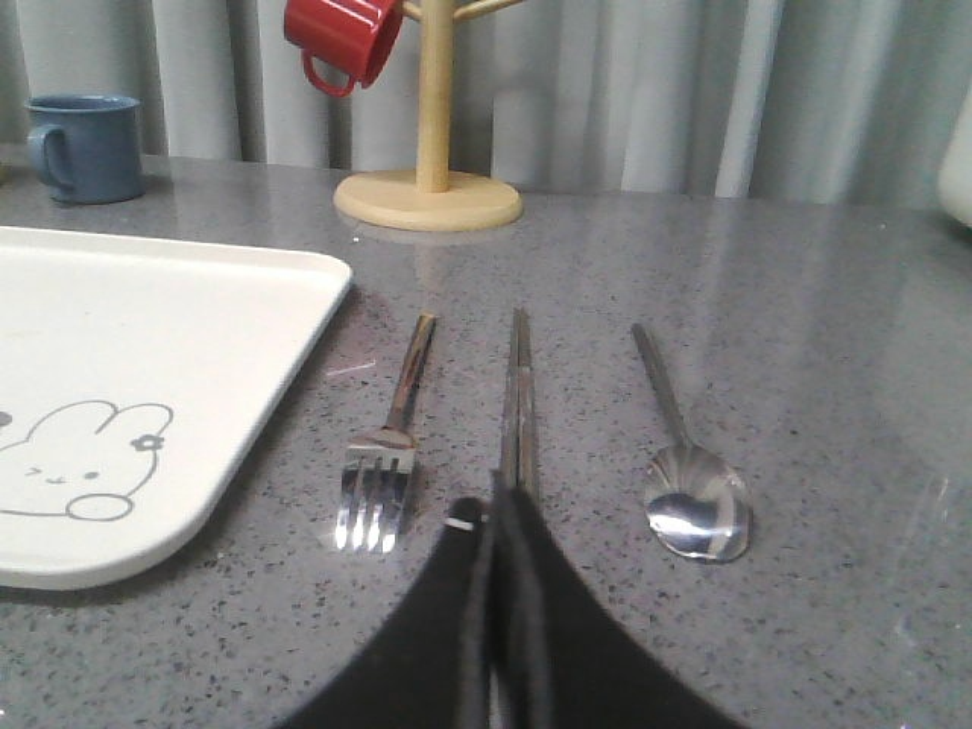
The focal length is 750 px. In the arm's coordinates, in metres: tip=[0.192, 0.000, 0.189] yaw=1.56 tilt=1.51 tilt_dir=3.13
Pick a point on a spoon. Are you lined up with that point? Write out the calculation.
Spoon: pixel (684, 457)
Spot straight below the gripper: below the picture
Gap right in the picture ≈ 0.074 m
Gap up in the picture ≈ 0.155 m
Picture right, in the arm's axes = (cos(yaw), sin(yaw)) = (cos(1.56), sin(1.56)) = (0.011, 1.000)
Picture up, in the arm's axes = (-sin(yaw), cos(yaw)) = (-1.000, 0.011)
Move = gap right × picture right + gap up × picture up = 0.074 × (0.011, 1.000) + 0.155 × (-1.000, 0.011) = (-0.154, 0.076) m
Target = tip + move = (0.192, 0.000) + (-0.154, 0.076) = (0.038, 0.076) m
Length of the move = √((-0.154)² + 0.076²) = 0.172 m
Lined up (within 0.02 m)? 0.172 ≥ 0.02, so no
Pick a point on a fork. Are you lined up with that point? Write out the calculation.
Fork: pixel (386, 441)
Spot straight below the gripper: below the picture
Gap right in the picture ≈ -0.039 m
Gap up in the picture ≈ 0.141 m
Picture right, in the arm's axes = (cos(yaw), sin(yaw)) = (cos(1.56), sin(1.56)) = (0.011, 1.000)
Picture up, in the arm's axes = (-sin(yaw), cos(yaw)) = (-1.000, 0.011)
Move = gap right × picture right + gap up × picture up = -0.039 × (0.011, 1.000) + 0.141 × (-1.000, 0.011) = (-0.141, -0.037) m
Target = tip + move = (0.192, 0.000) + (-0.141, -0.037) = (0.051, -0.037) m
Length of the move = √((-0.141)² + (-0.037)²) = 0.146 m
Lined up (within 0.02 m)? 0.146 ≥ 0.02, so no
